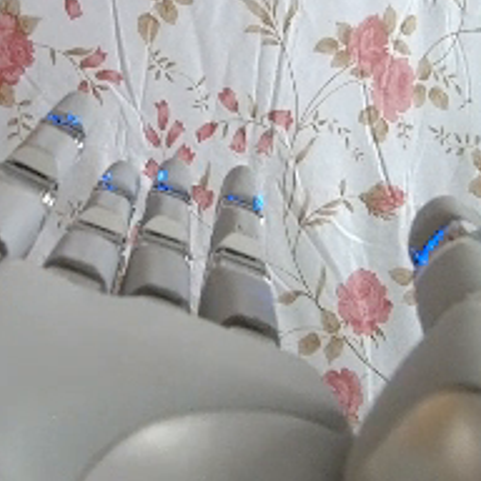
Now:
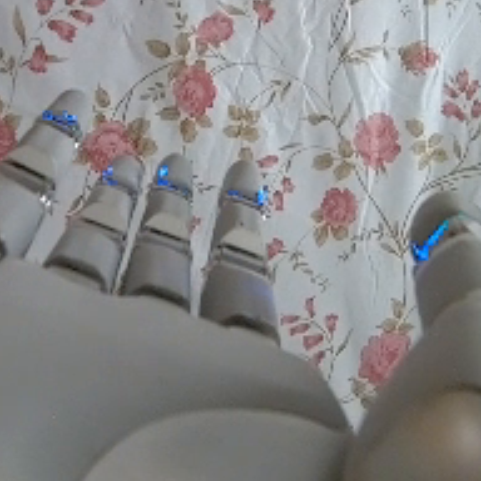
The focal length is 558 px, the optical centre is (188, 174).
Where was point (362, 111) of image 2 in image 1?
[338, 274]
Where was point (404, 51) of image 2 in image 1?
[367, 197]
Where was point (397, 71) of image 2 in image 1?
[364, 220]
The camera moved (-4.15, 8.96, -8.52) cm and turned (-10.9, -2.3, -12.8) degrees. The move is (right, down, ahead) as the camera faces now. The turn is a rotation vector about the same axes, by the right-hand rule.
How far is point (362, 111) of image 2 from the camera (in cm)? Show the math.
Match in image 1: (338, 274)
Lens distortion: small, but non-square pixels can throw off triangulation
Depth by eye ≈ 66.0 cm
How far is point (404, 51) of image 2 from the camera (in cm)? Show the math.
Match in image 1: (367, 197)
Lens distortion: small, but non-square pixels can throw off triangulation
Depth by eye ≈ 65.2 cm
